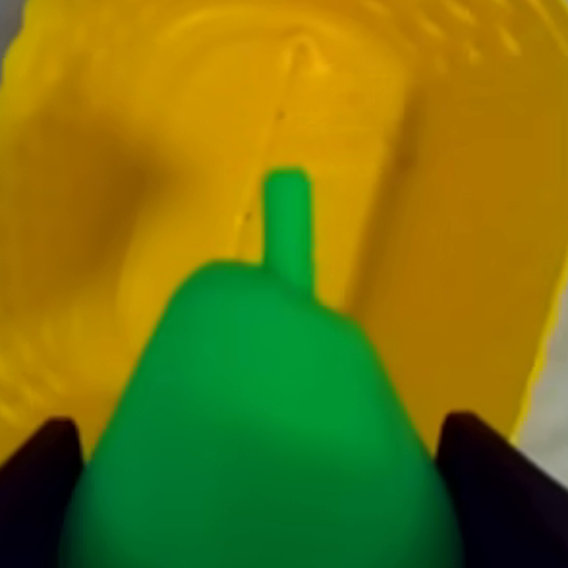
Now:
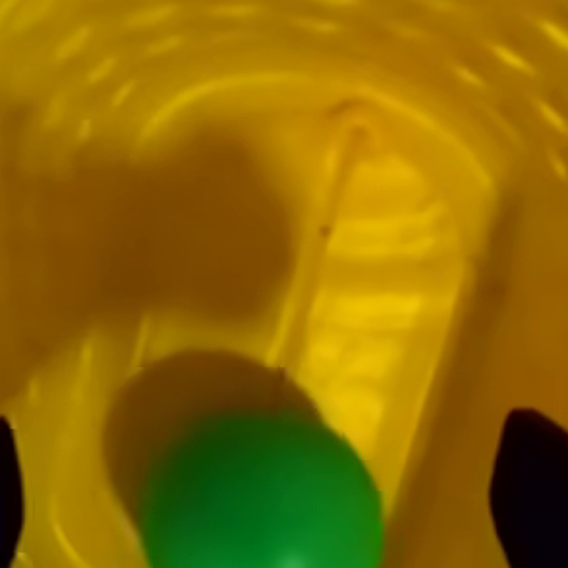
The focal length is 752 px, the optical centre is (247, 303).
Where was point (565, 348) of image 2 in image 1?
[452, 189]
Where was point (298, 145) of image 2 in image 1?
[261, 57]
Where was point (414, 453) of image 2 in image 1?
[352, 285]
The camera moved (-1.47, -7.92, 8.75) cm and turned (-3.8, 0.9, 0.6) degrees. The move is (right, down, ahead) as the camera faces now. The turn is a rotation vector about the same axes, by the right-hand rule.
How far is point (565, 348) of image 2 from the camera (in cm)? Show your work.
In image 1: (452, 189)
Lens distortion: too large to triangulate
Depth by eye ≈ 20.4 cm
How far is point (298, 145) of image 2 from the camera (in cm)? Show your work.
In image 1: (261, 57)
Lens distortion: too large to triangulate
Depth by eye ≈ 21.3 cm
